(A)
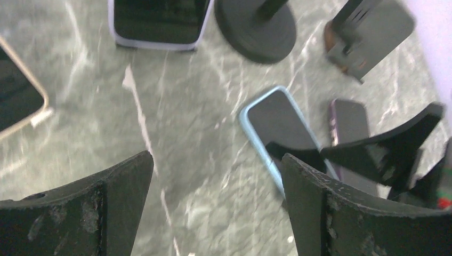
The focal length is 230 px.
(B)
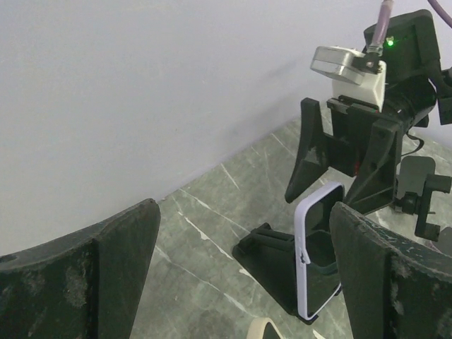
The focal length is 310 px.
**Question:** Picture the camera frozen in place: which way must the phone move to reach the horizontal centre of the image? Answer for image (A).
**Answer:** right

